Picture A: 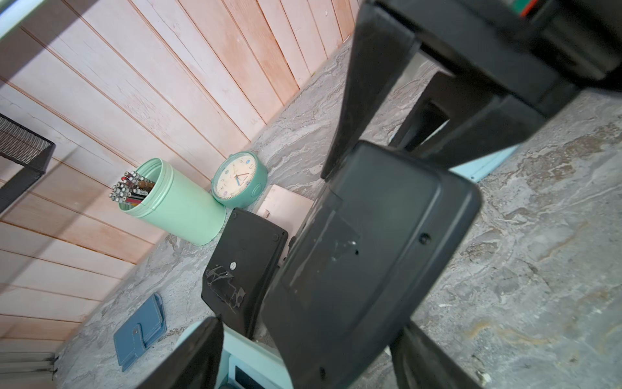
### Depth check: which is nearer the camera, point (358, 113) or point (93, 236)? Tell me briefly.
point (358, 113)

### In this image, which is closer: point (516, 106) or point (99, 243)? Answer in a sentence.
The closer one is point (516, 106).

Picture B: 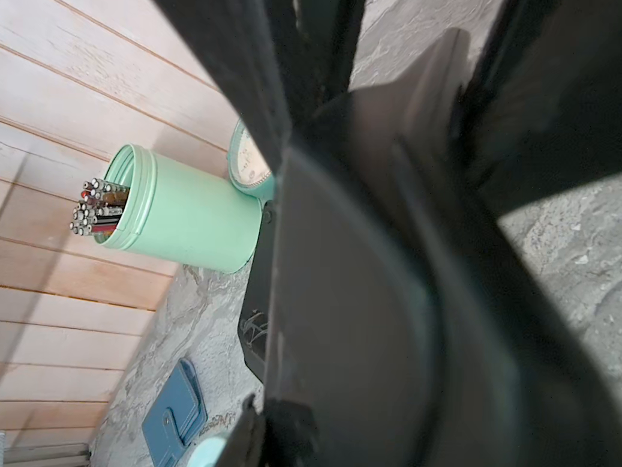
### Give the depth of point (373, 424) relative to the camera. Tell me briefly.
Depth: 56 mm.

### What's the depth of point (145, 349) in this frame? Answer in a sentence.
I'd estimate 615 mm.

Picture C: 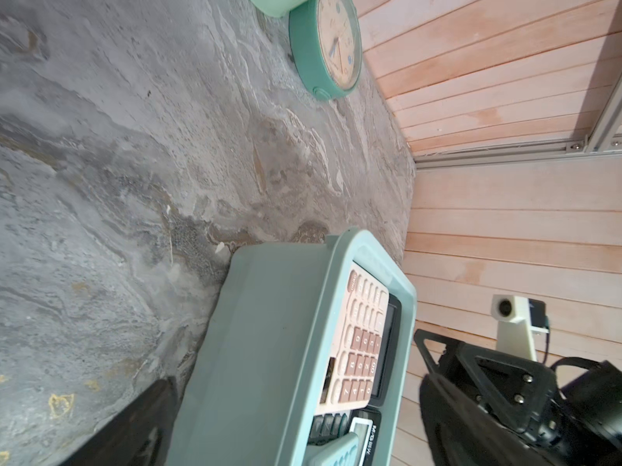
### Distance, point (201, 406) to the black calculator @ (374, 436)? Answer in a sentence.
They're about 192 mm apart.

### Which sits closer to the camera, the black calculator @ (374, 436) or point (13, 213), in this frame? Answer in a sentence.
Point (13, 213) is nearer the lens.

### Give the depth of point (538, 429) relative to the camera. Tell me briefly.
Roughly 249 mm from the viewpoint.

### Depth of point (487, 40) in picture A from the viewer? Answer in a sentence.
I'd estimate 56 mm.

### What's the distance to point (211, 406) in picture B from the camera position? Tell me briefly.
Roughly 475 mm.

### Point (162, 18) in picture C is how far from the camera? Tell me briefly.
About 203 mm.

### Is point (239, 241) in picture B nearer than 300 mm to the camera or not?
no

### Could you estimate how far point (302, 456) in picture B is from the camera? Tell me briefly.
Roughly 69 mm.

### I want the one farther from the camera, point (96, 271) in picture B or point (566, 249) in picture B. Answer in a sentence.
Point (96, 271) in picture B is further away.

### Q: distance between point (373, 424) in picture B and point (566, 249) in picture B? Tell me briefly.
Best guess: 241 mm.

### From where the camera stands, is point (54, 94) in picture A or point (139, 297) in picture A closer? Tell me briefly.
Looks like point (54, 94) in picture A.

